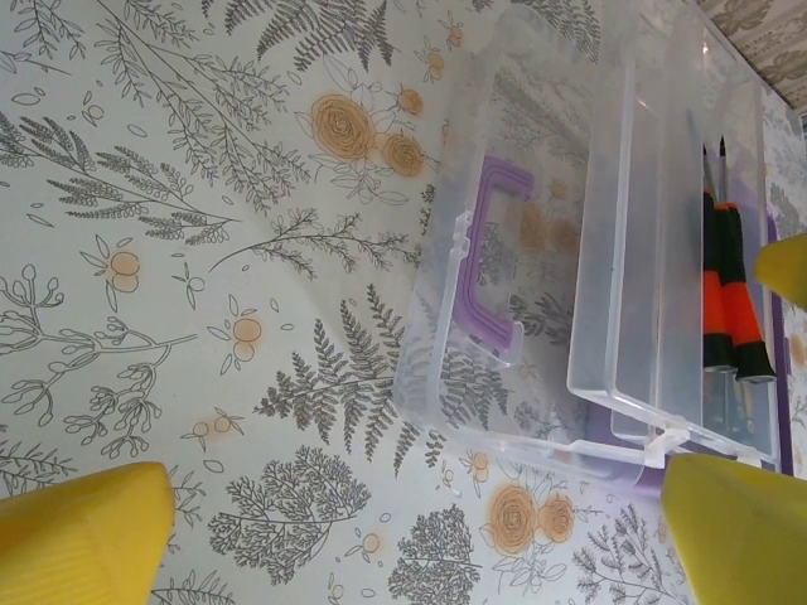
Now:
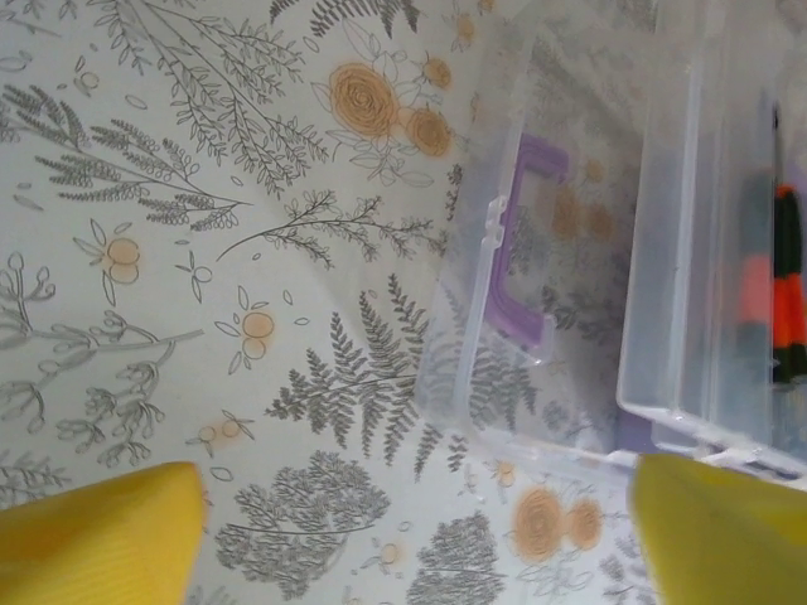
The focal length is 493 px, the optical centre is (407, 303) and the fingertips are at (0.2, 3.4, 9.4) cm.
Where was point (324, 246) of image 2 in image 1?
[308, 258]
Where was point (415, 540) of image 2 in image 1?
[395, 530]
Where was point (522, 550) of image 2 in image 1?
[497, 542]
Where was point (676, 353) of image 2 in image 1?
[613, 342]
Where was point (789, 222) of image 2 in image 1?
[732, 236]
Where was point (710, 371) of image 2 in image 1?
[654, 364]
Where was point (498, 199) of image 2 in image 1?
[464, 213]
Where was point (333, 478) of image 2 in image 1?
[317, 471]
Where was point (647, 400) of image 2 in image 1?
[590, 384]
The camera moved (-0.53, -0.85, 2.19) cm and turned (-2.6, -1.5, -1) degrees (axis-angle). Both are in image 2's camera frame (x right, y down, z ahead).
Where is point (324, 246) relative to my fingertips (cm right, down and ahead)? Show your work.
In image 1: (308, 258)
Lens distortion: small
With the camera's turn undone = (308, 258) rotated by (2.6, 1.5, 1) degrees = (322, 234)
Disparity in y = 234 - 246 = -12 px
Pixels from centre = 234 - 303 = -69 px
Depth = (focal length · move down - pixels from centre · move ahead) / disparity = (493 · (-0.85) - (-69) · 2.19) / (-12) = (-419.05 - (-151.11)) / (-12) = -267.94 / (-12) = 22.3 cm
Right of the camera = (x - centre x) · depth / focal length = (324 - 407) · 22.3 / 493 = -3.8 cm
Down from the camera = (y - centre y) · depth / focal length = (246 - 303) · 22.3 / 493 = -2.6 cm
From the fingertips = (right, down, depth) - fingertips = (-3.8, -2.6, 22.3) - (0.2, 3.4, 9.4) = (-4.0, -6.0, 12.9) cm
Between the fingers? no
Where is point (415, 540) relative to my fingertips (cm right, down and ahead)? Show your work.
In image 1: (395, 530)
Lens distortion: small
With the camera's turn undone = (395, 530) rotated by (2.6, 1.5, 1) degrees = (404, 503)
Disparity in y = 503 - 540 = -37 px
Pixels from centre = 503 - 303 = 200 px
Depth = (focal length · move down - pixels from centre · move ahead) / disparity = (493 · (-0.85) - 200 · 2.19) / (-37) = (-419.05 - 438) / (-37) = -857.05 / (-37) = 23.2 cm
Right of the camera = (x - centre x) · depth / focal length = (415 - 407) · 23.2 / 493 = 0.4 cm
Down from the camera = (y - centre y) · depth / focal length = (540 - 303) · 23.2 / 493 = 11.2 cm
From the fingertips = (right, down, depth) - fingertips = (0.4, 11.2, 23.2) - (0.2, 3.4, 9.4) = (0.2, 7.8, 13.8) cm
Between the fingers? no
